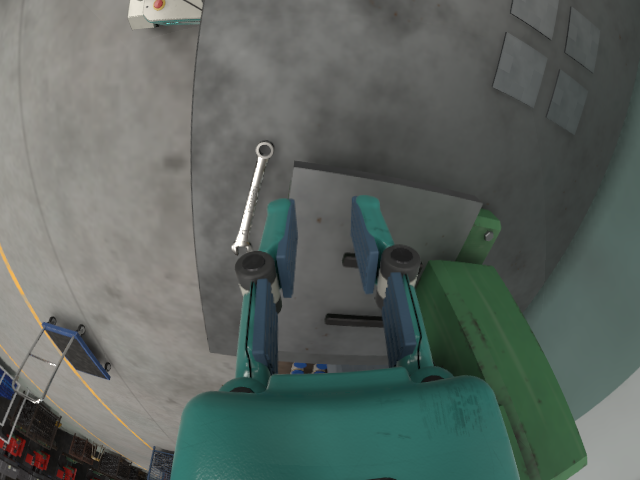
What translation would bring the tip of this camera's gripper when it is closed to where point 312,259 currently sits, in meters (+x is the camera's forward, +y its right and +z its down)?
(0.194, -0.011, 0.025)

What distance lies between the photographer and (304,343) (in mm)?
424

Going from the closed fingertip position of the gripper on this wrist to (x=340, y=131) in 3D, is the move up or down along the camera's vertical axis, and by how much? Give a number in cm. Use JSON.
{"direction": "up", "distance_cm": 12.3}

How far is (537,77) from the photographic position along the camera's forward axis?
26.5 cm

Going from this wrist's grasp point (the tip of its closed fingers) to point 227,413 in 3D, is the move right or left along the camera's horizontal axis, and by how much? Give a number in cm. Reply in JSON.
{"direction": "left", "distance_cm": 2.1}

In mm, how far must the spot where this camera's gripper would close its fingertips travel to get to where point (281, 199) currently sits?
27

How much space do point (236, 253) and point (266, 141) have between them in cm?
16.9

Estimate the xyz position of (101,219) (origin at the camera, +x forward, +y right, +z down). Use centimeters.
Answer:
(129.0, -122.9, -11.5)

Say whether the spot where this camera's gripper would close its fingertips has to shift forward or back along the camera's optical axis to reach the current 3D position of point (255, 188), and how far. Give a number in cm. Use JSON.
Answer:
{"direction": "forward", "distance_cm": 20.8}

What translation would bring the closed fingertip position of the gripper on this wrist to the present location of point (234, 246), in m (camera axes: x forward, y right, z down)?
(0.256, -0.123, 0.012)

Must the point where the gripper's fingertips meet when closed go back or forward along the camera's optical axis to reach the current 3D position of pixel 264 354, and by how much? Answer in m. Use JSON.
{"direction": "back", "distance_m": 0.061}

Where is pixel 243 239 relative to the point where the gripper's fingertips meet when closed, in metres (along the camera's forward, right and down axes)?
(0.251, -0.108, 0.002)

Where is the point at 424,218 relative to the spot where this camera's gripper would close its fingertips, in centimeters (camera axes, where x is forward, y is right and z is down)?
(17.0, 11.4, -2.1)

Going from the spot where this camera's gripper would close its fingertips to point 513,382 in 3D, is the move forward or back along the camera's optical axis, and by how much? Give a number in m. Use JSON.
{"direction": "forward", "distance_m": 0.052}

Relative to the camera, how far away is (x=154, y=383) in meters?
2.348

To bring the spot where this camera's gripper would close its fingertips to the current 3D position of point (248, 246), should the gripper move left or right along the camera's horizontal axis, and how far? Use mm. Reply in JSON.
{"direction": "left", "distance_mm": 102}

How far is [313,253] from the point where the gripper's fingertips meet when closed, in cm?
19.1

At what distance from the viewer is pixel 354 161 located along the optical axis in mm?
338
